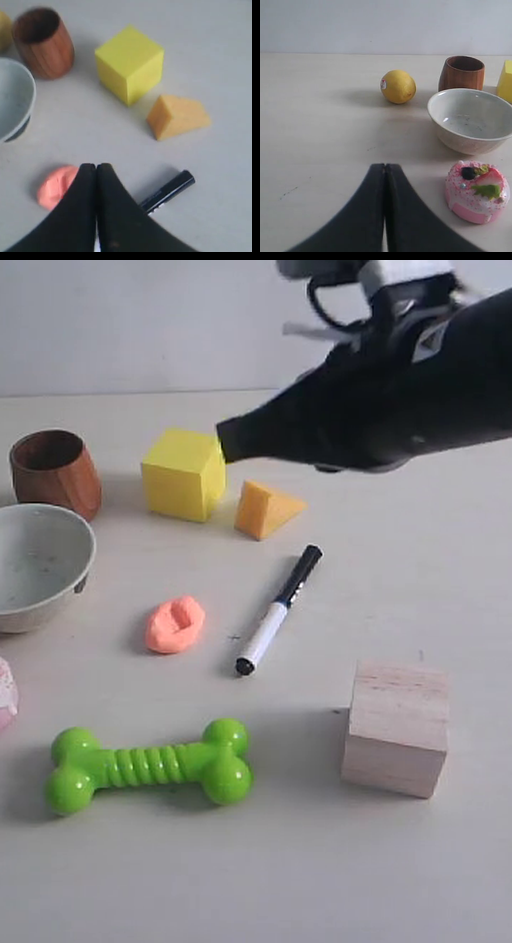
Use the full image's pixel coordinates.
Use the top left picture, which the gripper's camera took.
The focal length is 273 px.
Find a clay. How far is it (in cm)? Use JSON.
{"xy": [56, 186], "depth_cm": 31.0}
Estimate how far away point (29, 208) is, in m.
0.321
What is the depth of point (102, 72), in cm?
36.2
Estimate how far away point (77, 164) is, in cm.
33.9
